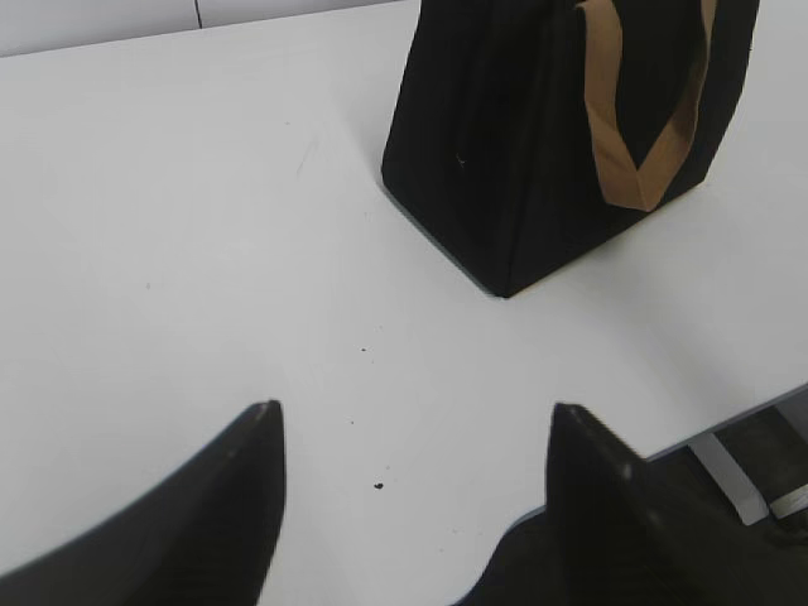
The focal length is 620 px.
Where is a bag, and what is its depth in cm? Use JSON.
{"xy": [530, 140], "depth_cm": 37.0}
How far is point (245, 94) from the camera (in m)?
0.582
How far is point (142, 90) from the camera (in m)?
0.574
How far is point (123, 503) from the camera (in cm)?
33.7
